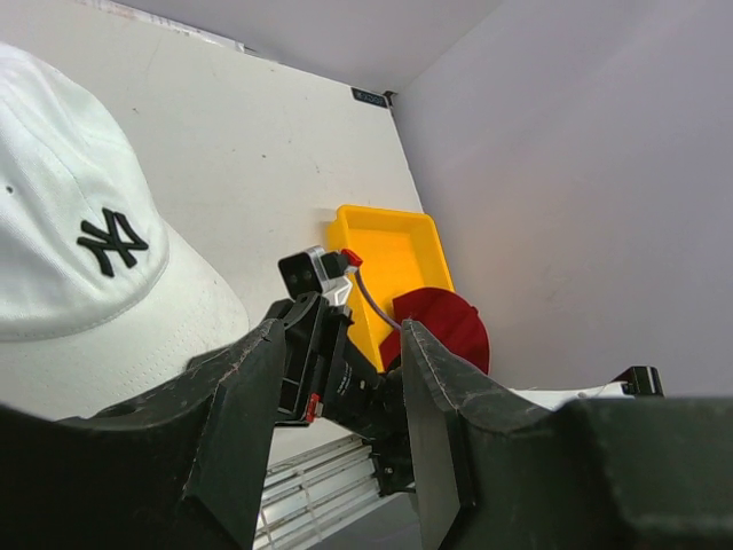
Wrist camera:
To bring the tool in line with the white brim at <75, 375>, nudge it left.
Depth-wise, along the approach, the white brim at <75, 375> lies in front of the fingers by 4 centimeters.
